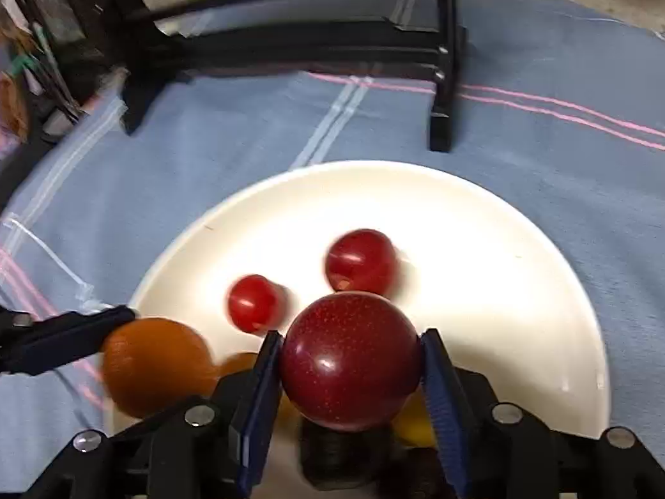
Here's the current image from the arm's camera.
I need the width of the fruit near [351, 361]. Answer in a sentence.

To grasp the fruit near [351, 361], the gripper must open about 3.9 cm.

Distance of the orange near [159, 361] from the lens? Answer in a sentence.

The range from the camera to the orange near [159, 361] is 12.3 cm.

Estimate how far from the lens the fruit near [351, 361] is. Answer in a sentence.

Seen from the camera, the fruit near [351, 361] lies at a depth of 9.8 cm.

